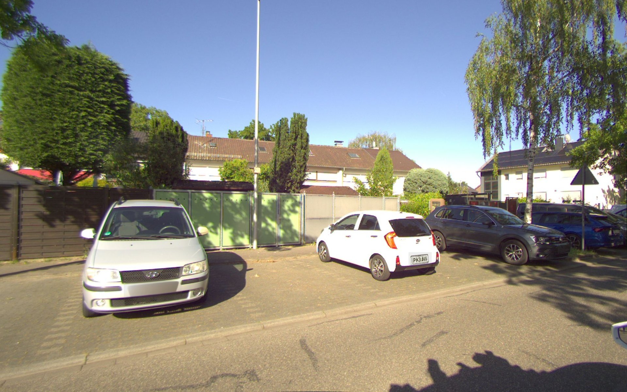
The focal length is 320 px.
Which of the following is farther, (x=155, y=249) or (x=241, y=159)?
(x=241, y=159)

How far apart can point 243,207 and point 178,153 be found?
384 cm

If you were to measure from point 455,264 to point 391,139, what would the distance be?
39219 mm

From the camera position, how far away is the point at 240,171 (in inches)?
933

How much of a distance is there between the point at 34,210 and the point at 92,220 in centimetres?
126

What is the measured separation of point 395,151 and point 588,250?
29758mm

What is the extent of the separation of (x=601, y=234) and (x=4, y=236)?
1812 centimetres

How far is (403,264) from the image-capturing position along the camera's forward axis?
22.4ft

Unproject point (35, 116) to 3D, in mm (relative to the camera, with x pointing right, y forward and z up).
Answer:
(-10993, 12596, 3082)

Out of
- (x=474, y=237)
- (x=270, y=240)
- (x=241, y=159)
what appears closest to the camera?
(x=474, y=237)

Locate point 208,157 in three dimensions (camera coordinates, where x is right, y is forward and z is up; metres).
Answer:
(-9.66, 28.97, 3.50)

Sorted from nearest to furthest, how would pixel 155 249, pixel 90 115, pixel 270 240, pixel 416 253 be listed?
pixel 155 249 < pixel 416 253 < pixel 270 240 < pixel 90 115

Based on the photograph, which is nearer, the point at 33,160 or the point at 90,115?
the point at 33,160

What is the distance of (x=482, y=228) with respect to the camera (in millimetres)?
10093

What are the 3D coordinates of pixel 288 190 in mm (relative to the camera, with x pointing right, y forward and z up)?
(-1097, 12994, 291)

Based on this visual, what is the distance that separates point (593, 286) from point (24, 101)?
1902cm

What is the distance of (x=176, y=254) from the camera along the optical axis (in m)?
4.97

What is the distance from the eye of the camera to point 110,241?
5954mm

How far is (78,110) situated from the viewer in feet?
44.2

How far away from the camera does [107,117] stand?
14.5 meters

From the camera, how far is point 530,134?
12.3 meters

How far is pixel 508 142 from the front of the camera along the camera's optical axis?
483 inches
